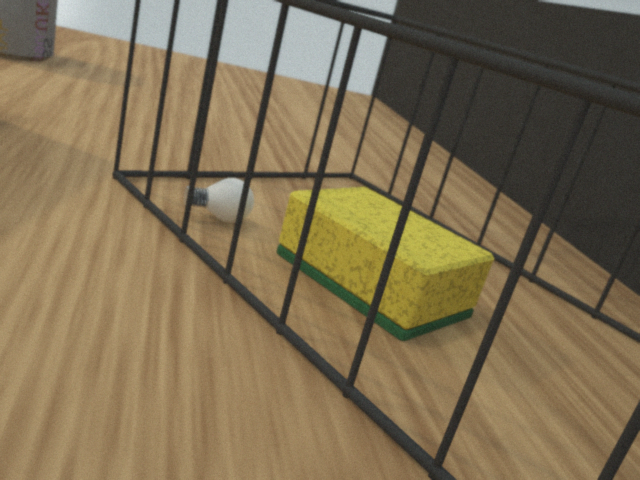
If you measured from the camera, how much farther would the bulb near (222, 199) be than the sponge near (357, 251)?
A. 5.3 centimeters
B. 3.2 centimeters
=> A.
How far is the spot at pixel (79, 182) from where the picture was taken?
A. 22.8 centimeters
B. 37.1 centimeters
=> B.
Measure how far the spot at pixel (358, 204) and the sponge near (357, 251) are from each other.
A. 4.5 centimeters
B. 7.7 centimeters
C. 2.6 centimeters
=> A.
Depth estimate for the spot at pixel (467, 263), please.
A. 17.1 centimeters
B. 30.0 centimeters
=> B.
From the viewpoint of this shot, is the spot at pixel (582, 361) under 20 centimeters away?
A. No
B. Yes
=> A.
